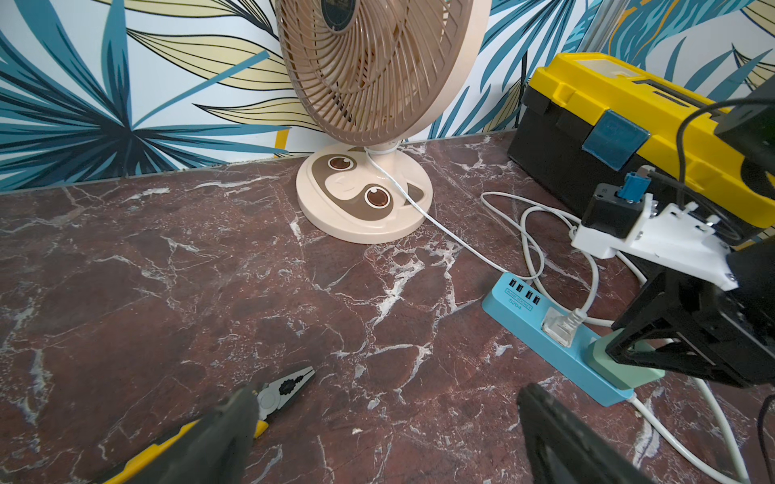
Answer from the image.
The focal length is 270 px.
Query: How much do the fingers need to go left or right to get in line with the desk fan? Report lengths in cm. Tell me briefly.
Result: Maybe 0.5 centimeters left.
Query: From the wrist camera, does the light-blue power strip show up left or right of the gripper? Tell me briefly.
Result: That's right.
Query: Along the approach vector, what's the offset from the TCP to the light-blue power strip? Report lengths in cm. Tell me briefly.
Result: Roughly 18.7 centimeters.
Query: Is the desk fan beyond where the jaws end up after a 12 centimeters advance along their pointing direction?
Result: Yes.
